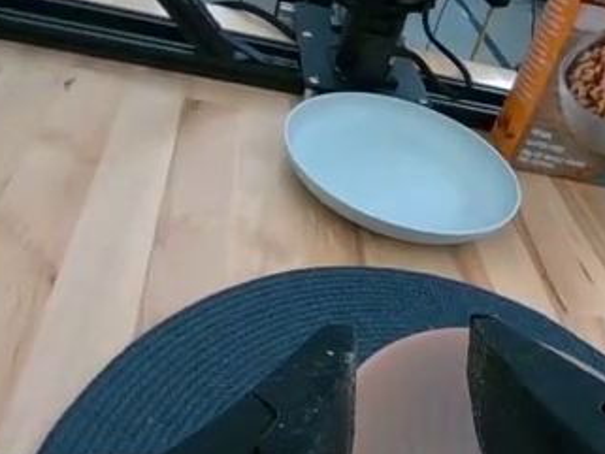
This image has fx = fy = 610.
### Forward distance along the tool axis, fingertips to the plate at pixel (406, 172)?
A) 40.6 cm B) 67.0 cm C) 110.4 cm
A)

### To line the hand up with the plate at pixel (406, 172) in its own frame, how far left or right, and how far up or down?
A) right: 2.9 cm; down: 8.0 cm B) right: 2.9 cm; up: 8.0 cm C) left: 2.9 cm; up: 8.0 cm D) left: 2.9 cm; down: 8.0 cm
A)

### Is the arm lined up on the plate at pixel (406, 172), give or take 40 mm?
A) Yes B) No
B)

